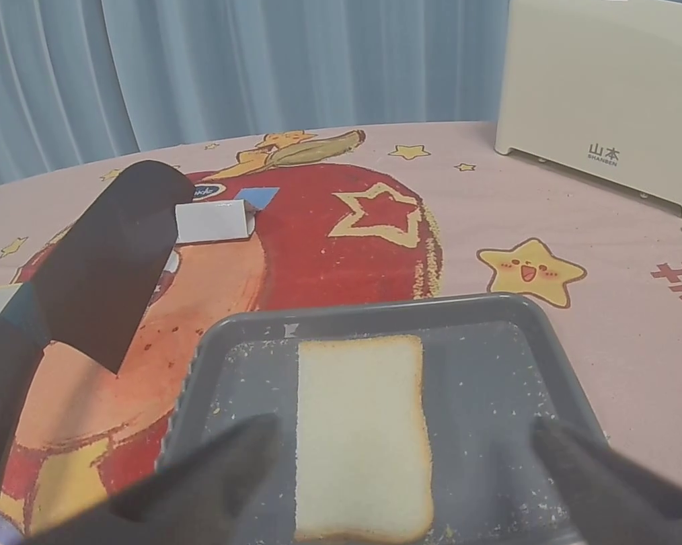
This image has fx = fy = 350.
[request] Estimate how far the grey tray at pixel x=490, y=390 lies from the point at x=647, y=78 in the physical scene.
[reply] 24.4 centimetres
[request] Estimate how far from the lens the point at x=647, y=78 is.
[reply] 16.5 centimetres
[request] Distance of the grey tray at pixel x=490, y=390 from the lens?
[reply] 12.7 centimetres
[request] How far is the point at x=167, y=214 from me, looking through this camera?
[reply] 23.3 centimetres
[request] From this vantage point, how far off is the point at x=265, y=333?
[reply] 16.6 centimetres
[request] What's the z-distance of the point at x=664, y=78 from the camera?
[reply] 15.4 centimetres
